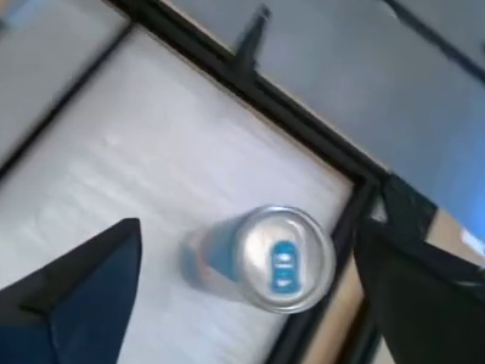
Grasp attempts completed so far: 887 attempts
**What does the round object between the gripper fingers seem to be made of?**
Metal, probably aluminum

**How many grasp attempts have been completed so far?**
887 attempts

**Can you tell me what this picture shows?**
A can with a silver top and a blue tab stands on a pale surface edged with a dark frame, with dark gripper fingers on either side of the view.

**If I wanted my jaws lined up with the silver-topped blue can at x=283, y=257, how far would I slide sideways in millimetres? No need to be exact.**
22 millimetres to the right

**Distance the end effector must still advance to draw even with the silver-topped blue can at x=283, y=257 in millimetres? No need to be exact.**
66 millimetres

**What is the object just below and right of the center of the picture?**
It is a drink can with a silver top and a blue tab.

